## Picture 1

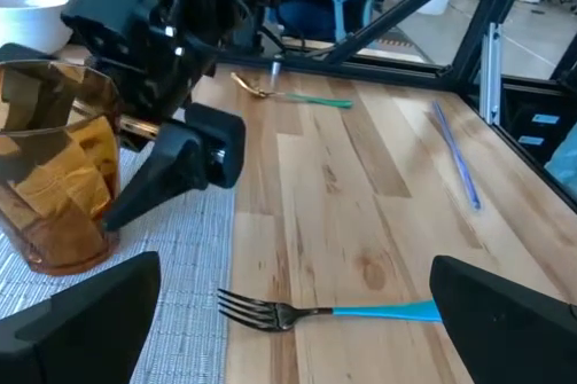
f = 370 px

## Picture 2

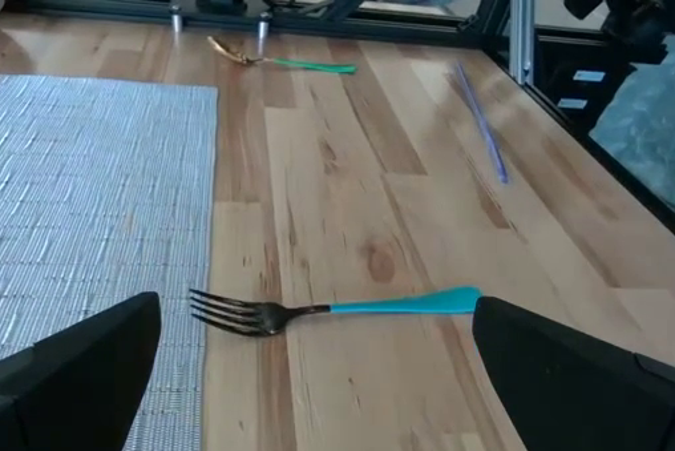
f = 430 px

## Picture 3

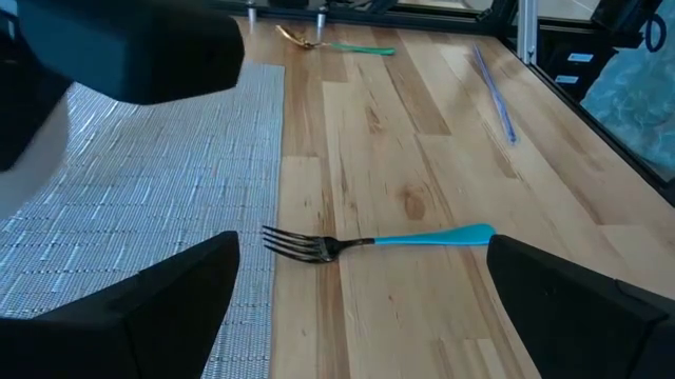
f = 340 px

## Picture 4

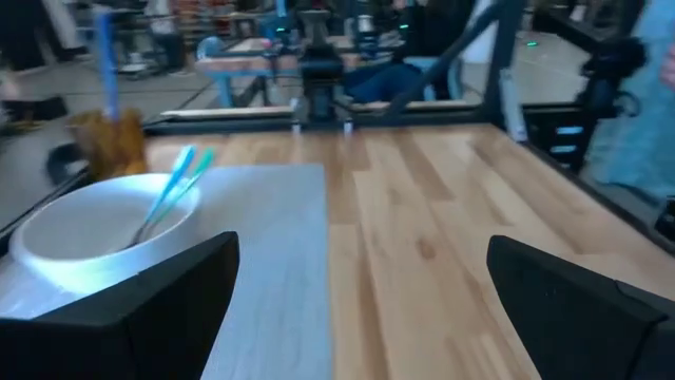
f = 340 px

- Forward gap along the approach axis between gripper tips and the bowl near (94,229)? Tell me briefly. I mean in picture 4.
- 25.7 centimetres along the approach axis.
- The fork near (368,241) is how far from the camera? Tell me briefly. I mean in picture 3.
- Around 24.4 centimetres.
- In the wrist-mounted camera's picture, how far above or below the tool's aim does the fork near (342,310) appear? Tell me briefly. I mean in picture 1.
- 9.5 centimetres down in the wrist view.
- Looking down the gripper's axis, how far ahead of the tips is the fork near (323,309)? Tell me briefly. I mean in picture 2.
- The fork near (323,309): 12.0 centimetres.
